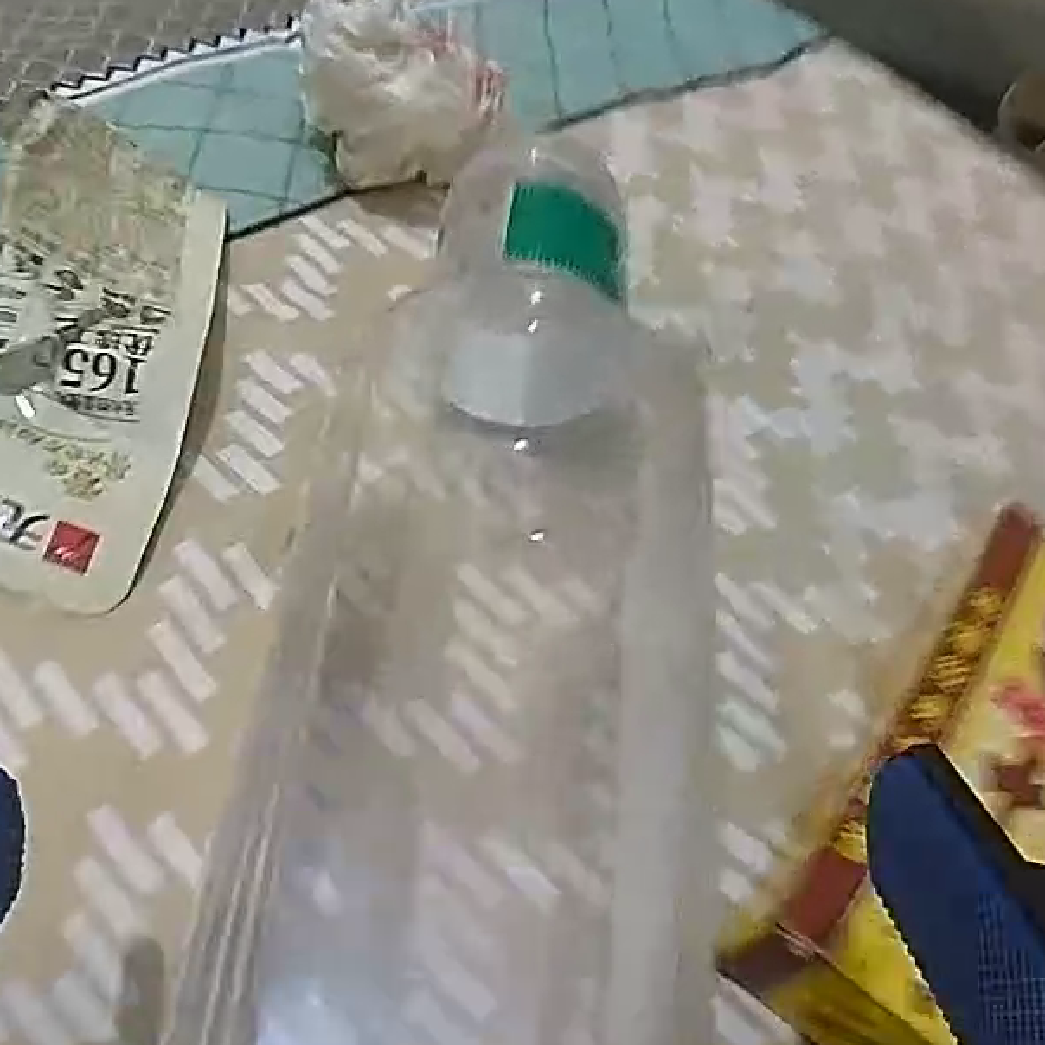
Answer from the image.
If you stood in front of the camera, facing it, which way, left or right, would you turn your head to look straight at the torn pouch? Answer: right
Suppose a toy car drives from the torn pouch straight to the photo's right side. Does it have to cross the middle of the photo? Answer: yes
